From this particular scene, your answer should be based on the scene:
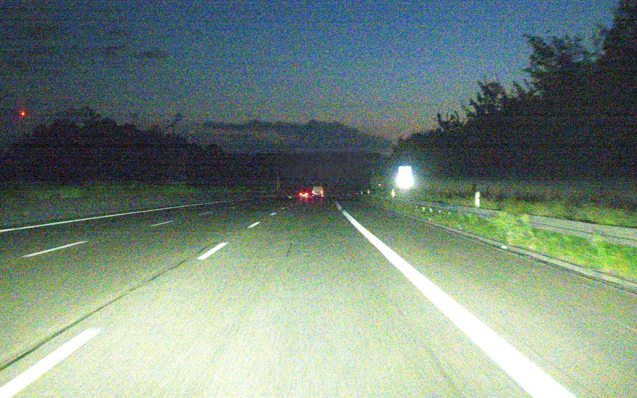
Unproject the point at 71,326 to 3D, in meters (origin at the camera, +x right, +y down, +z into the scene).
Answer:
(-2.54, 1.31, 12.12)

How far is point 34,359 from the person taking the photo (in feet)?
32.3

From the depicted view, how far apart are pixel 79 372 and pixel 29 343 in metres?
1.70

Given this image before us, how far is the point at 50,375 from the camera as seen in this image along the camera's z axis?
9095 mm

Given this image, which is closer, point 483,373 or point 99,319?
point 483,373

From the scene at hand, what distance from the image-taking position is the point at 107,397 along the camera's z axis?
27.1 feet

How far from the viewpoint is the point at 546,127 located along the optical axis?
1660 inches

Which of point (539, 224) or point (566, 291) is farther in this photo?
point (539, 224)

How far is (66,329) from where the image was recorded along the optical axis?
38.9 ft

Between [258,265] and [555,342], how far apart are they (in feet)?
34.7

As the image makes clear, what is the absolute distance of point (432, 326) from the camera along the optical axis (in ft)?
41.2

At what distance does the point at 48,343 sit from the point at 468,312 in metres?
5.36

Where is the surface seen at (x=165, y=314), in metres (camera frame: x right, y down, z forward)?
(-1.73, 1.30, 13.28)

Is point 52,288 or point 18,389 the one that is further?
point 52,288

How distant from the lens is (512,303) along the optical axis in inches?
597

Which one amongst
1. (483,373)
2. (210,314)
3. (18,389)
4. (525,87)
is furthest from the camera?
(525,87)

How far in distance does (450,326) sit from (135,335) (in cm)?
337

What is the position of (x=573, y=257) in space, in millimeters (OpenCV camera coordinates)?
(5005, 1140, 23131)

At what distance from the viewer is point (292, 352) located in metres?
10.5

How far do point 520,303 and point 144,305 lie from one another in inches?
189

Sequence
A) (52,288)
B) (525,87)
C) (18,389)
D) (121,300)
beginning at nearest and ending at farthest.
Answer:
(18,389) < (121,300) < (52,288) < (525,87)

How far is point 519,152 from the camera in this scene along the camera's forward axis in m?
48.0

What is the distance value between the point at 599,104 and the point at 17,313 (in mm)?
23908
